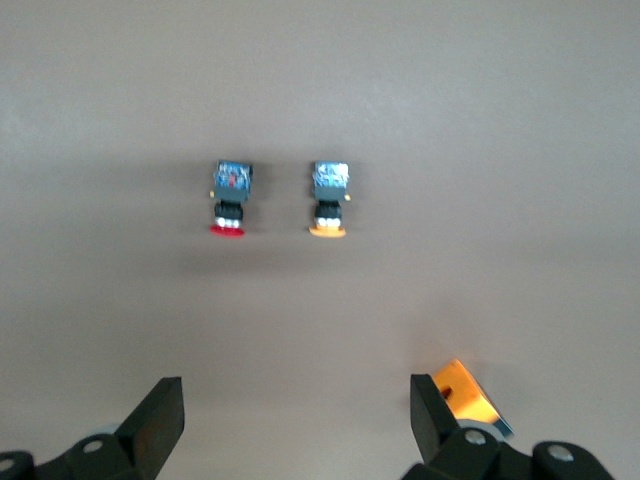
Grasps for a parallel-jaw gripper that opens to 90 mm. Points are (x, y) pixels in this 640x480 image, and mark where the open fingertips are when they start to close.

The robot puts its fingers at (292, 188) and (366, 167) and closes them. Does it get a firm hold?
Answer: Yes

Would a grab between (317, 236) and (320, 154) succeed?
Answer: Yes

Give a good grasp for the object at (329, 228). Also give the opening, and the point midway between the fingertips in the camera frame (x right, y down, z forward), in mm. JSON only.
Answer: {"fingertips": [[303, 195], [357, 198]], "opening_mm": 58, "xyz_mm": [9, -48, 418]}

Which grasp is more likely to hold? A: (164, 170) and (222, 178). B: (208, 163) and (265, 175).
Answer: B

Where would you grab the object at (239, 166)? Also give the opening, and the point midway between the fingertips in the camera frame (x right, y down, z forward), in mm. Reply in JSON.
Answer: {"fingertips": [[208, 193], [259, 201]], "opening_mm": 55, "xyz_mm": [-95, -47, 416]}

